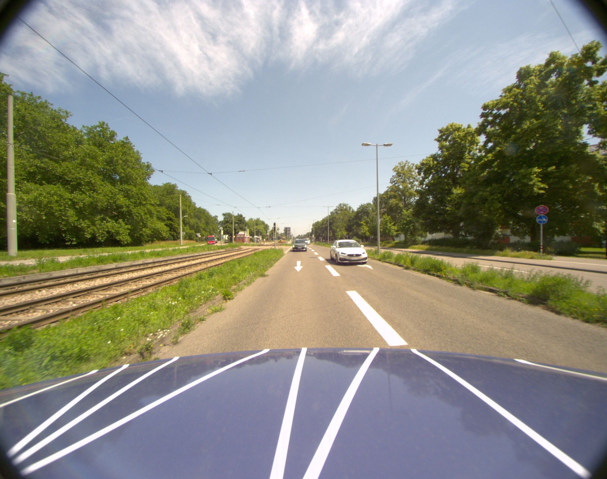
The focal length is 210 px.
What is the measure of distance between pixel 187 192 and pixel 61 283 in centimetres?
8202

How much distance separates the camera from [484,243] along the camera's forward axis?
2315 cm

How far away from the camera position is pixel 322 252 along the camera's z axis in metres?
25.5

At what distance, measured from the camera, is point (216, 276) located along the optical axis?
7.63 meters

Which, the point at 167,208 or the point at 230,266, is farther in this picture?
the point at 167,208

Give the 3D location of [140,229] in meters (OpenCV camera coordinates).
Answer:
(-30.95, -2.30, 40.20)

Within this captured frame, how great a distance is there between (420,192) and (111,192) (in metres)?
48.8

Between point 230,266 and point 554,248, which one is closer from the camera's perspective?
point 230,266

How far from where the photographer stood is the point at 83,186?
28900 millimetres

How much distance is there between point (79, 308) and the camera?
5296 millimetres

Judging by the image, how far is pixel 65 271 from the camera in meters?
9.41

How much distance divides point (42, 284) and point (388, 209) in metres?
46.4

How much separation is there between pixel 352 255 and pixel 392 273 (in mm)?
3592

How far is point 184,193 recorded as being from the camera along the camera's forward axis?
258ft

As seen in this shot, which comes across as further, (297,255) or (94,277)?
(297,255)

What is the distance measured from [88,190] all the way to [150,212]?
22367 millimetres

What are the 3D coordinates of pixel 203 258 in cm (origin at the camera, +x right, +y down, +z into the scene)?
(-812, 134, 1714)

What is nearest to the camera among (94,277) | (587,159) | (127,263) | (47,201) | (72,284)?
(72,284)

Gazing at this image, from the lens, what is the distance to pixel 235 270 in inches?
364

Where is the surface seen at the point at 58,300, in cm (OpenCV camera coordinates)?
(-669, 159, 579)

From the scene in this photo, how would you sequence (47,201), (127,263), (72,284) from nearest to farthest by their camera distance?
(72,284)
(127,263)
(47,201)

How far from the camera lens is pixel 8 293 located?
21.7ft

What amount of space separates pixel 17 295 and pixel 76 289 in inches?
54.0
